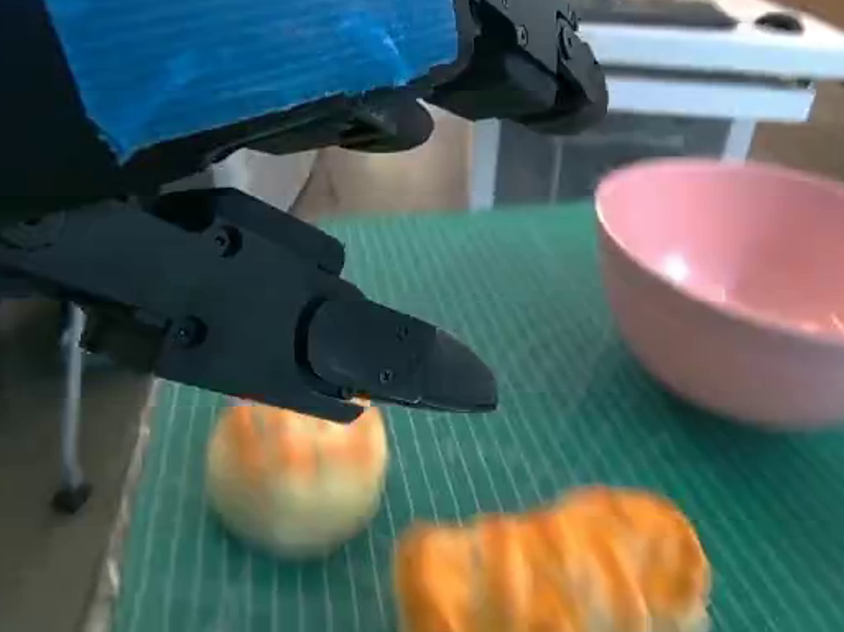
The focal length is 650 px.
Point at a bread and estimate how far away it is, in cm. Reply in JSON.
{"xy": [598, 568], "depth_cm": 21.6}
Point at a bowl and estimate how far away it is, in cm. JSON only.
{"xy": [780, 297], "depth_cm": 40.4}
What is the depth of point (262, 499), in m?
0.25
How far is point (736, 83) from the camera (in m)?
1.14
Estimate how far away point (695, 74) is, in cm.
113.8
